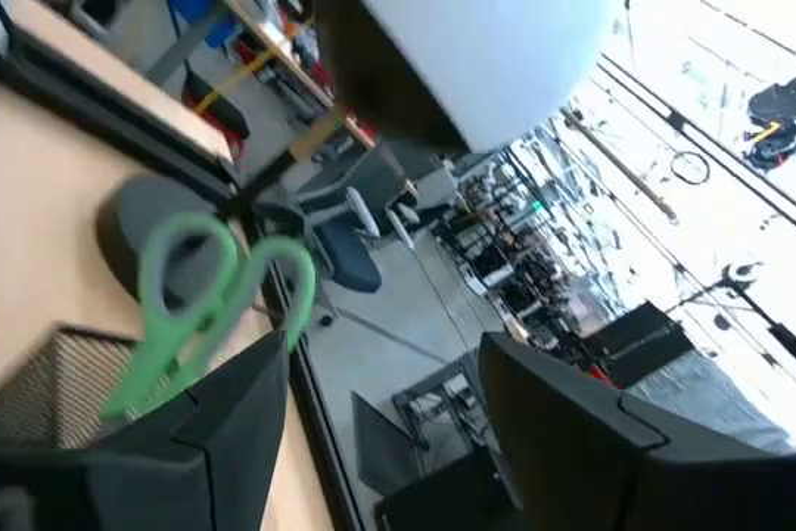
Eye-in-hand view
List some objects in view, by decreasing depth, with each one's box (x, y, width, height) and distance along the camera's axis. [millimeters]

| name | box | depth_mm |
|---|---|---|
| office chair | [293, 177, 89, 117] | 2288 |
| office chair | [181, 63, 70, 98] | 2254 |
| green scissors | [102, 212, 213, 208] | 194 |

